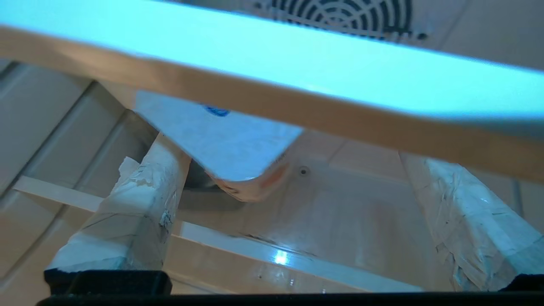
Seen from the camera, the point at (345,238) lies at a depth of 278 mm.
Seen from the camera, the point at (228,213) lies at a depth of 295 mm.
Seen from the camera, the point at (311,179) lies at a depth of 308 mm.
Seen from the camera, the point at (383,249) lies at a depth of 272 mm.
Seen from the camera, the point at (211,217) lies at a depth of 294 mm.
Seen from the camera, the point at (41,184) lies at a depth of 160 mm.
